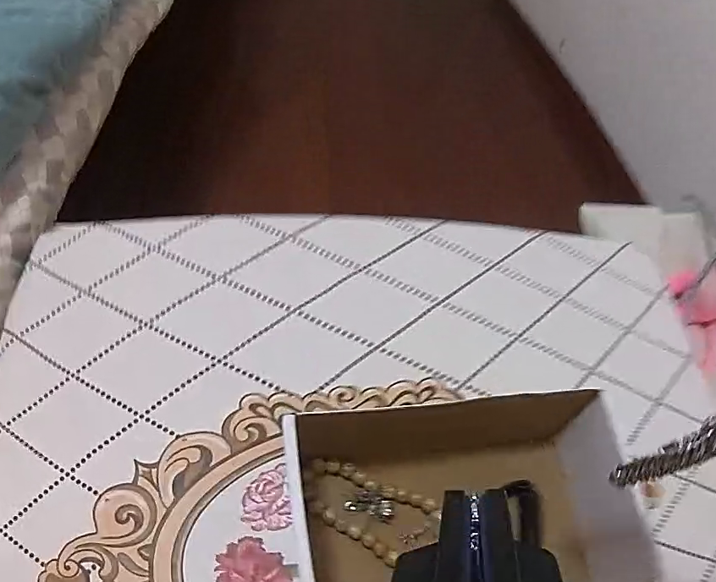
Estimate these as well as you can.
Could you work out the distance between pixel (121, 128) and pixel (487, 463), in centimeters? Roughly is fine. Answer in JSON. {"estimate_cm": 121}
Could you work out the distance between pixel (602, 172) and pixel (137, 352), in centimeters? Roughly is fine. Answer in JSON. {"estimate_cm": 129}
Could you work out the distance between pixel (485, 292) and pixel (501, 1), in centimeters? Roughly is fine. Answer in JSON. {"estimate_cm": 199}
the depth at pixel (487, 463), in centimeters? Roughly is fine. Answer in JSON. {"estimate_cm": 31}
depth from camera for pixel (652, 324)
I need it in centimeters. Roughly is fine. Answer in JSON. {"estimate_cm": 40}
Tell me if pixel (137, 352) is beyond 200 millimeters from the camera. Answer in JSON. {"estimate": true}
